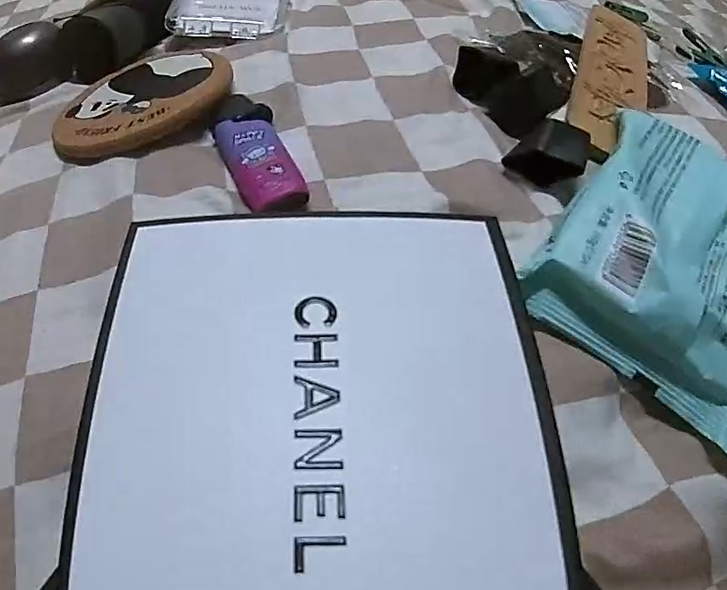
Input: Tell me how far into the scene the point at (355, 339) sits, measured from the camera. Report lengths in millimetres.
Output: Roughly 93mm.
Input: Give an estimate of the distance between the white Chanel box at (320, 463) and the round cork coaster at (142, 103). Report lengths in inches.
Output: About 8.5in, straight-line.
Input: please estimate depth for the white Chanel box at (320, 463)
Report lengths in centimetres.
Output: Its depth is about 7.7cm.
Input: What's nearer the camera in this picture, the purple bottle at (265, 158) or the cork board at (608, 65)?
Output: It looks like the purple bottle is nearer.
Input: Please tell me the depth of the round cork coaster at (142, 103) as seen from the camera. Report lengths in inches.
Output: I'd say 8.9in.
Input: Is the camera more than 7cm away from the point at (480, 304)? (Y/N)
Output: Y
